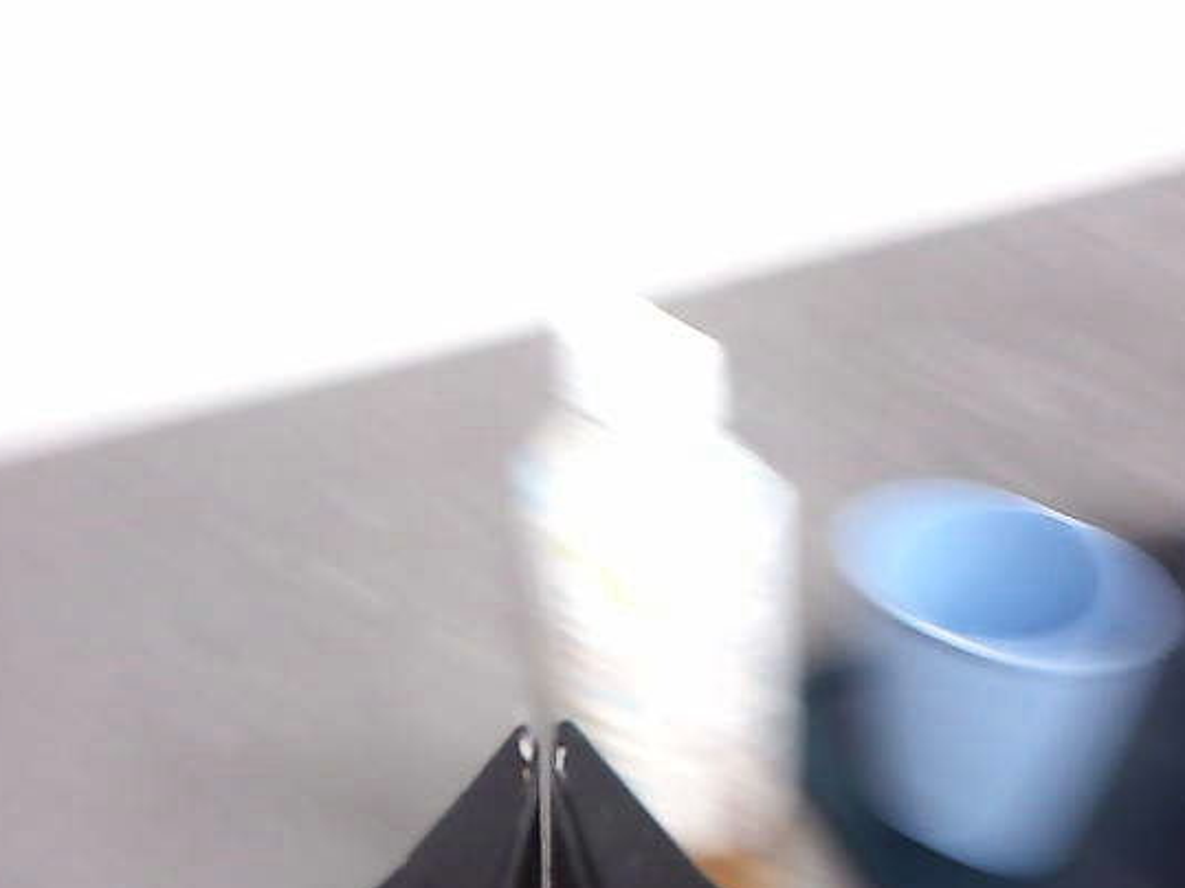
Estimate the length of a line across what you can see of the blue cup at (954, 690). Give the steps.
Physical size ≈ 12.7 cm
Opposite edges: (889, 825), (1044, 507)
Size in pixels = sqrt((1044 - 889)^2 + (825 - 507)^2) = 354 px
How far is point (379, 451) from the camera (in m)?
0.623
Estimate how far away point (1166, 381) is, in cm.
59.7
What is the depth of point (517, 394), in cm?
66.2
